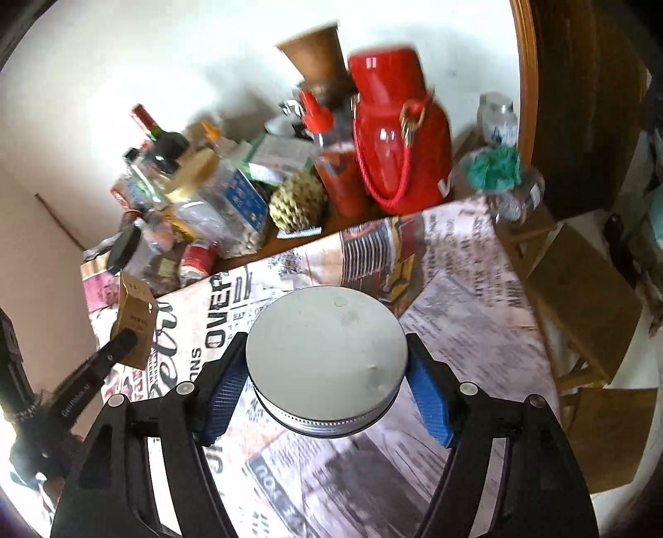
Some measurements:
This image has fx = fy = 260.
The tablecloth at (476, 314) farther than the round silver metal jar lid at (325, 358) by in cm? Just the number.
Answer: 12.2
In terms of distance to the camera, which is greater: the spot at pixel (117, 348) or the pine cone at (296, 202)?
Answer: pine cone at (296, 202)
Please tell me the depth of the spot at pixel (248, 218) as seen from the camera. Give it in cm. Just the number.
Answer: 35.1
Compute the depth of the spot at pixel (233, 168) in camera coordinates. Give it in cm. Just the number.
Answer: 32.0
